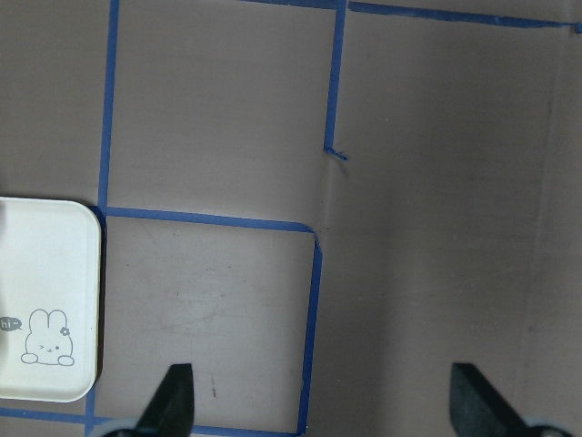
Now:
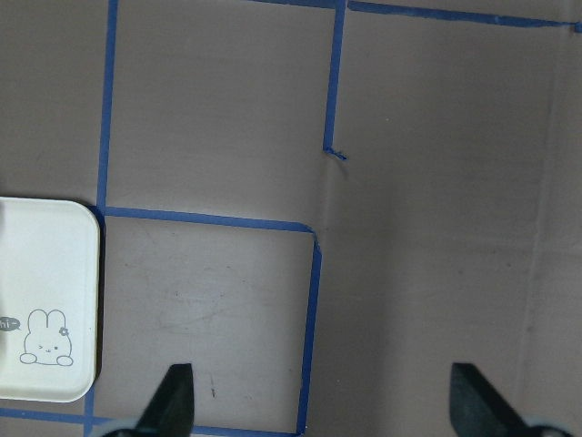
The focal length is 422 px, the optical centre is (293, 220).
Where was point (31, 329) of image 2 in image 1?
[32, 329]
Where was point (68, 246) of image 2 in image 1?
[69, 246]
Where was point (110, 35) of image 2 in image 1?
[111, 36]
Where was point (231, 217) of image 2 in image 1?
[232, 217]
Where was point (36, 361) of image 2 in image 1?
[38, 361]
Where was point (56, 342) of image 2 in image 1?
[58, 342]
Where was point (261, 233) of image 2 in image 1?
[262, 233]
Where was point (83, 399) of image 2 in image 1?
[84, 399]
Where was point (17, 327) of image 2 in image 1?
[19, 327]
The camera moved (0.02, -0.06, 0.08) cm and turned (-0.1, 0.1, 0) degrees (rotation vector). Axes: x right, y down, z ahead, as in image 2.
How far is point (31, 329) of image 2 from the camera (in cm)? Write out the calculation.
Match in image 1: (32, 329)
Lens distortion: small
Without the rotation = (32, 329) rotated by (0.1, -0.1, 0) degrees = (31, 328)
Parallax in y = 328 − 329 = -1 px, too small to triangulate
Estimated depth ≈ 46.9 cm
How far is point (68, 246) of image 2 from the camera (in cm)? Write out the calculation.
Match in image 1: (69, 246)
Lens distortion: small
Without the rotation = (69, 246) rotated by (0.1, -0.1, 0) degrees = (68, 245)
Parallax in y = 245 − 246 = -1 px, too small to triangulate
Estimated depth ≈ 46.3 cm
